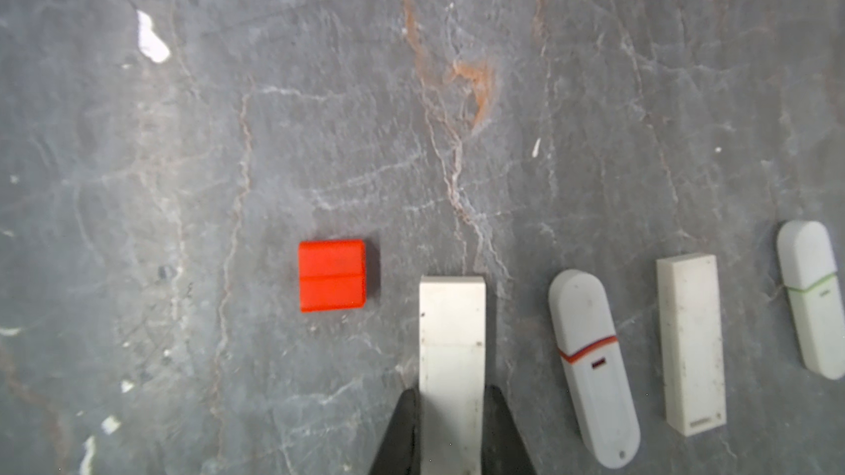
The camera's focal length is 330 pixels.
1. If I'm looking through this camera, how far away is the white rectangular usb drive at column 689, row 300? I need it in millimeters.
Approximately 111 millimeters
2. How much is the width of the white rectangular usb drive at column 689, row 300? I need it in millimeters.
Approximately 20 millimeters
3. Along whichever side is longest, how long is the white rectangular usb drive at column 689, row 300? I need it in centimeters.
Approximately 5.7 centimeters
